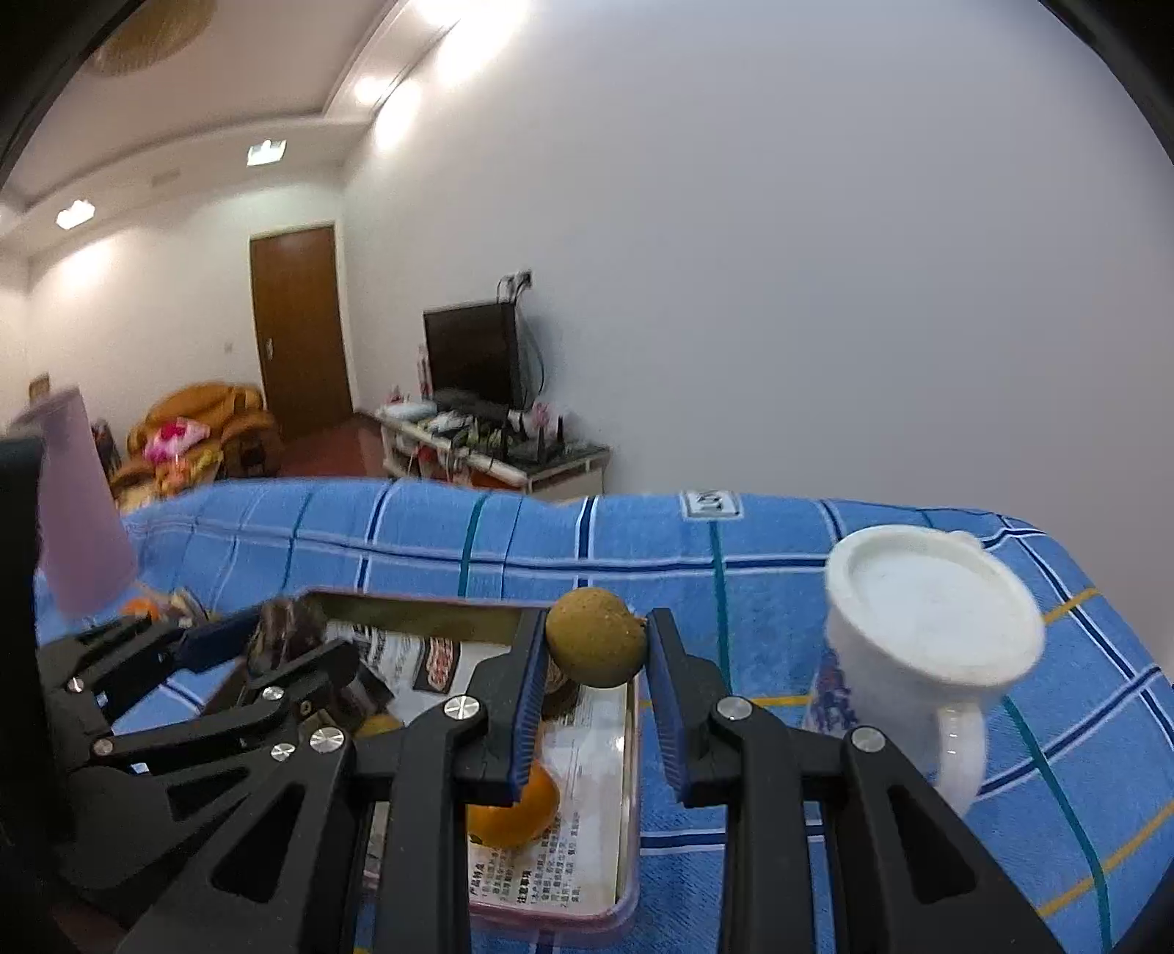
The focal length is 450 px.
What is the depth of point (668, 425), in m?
1.389
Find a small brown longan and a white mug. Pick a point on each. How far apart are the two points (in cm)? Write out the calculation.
Small brown longan: at (596, 637), depth ≈ 10.8 cm
White mug: at (932, 630), depth ≈ 12.2 cm
Difference in the image plane ≈ 12.0 cm
Depth difference = 12.2 − 10.8 = 1.4 cm
Total distance = √(difference in the image plane² + depth difference²) = √(12.0² + 1.4²) = 12.1 cm
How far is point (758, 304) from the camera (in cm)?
102.4
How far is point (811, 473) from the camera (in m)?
1.080
